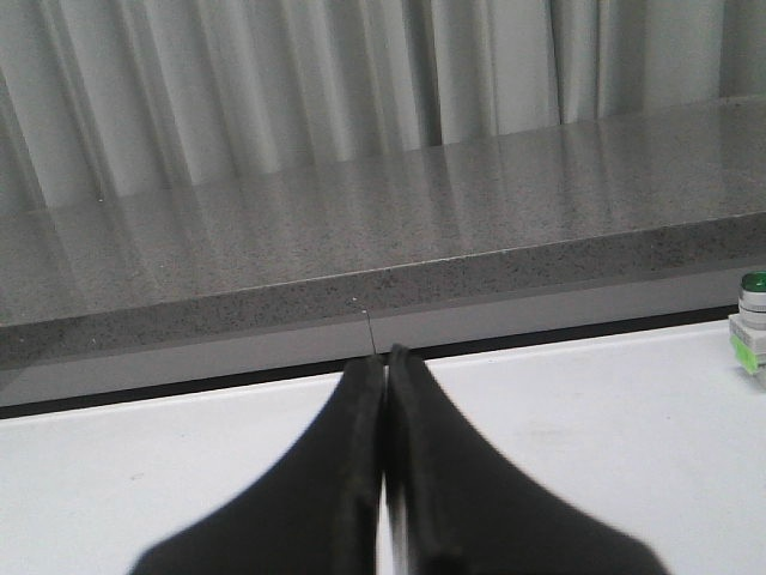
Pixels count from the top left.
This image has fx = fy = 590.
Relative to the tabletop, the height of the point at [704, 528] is 0.0 cm.
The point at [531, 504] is 21.9 cm above the tabletop.
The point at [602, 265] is 7.0 cm above the tabletop.
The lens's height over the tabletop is 27.1 cm.
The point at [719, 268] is 4.8 cm above the tabletop.
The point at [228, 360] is 2.5 cm above the tabletop.
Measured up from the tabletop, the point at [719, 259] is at 6.0 cm.
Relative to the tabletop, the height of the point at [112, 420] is 0.0 cm.
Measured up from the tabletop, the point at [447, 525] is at 22.2 cm.
